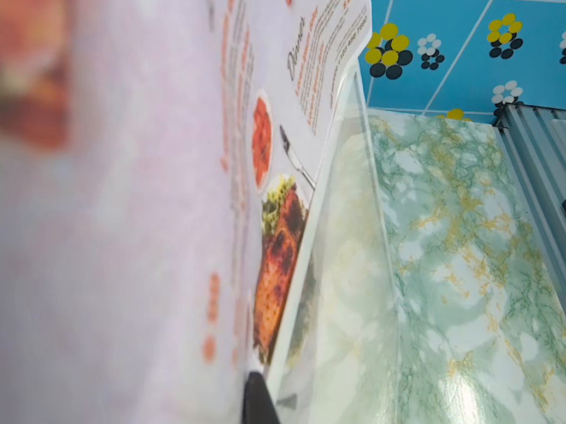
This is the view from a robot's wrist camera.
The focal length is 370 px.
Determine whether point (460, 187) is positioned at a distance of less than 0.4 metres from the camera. No.
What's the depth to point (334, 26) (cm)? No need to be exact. 20 centimetres.
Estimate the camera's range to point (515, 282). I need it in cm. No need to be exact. 49 centimetres.
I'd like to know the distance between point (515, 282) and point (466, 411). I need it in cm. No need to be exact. 17 centimetres.
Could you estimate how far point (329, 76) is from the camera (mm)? 208 millimetres.
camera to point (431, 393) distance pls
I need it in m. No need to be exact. 0.40 metres.
